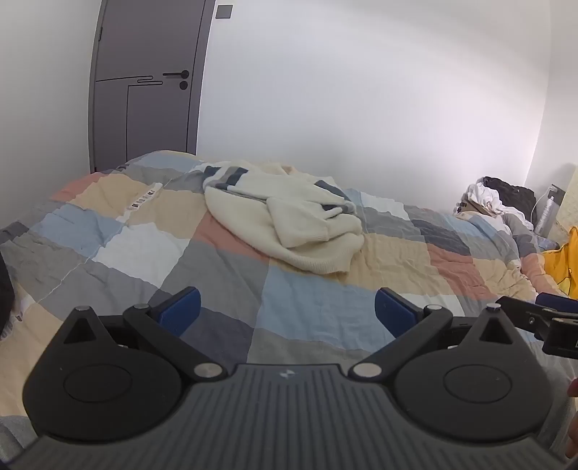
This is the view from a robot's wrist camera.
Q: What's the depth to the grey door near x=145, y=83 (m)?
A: About 1.313 m from the camera.
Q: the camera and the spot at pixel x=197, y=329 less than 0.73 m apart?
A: yep
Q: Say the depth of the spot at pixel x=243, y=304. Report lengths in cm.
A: That's 44.5 cm.
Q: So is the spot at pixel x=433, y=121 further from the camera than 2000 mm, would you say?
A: nope
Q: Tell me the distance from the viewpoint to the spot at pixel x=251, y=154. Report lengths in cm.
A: 144.1 cm from the camera.
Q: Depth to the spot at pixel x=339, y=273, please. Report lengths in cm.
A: The depth is 57.4 cm.
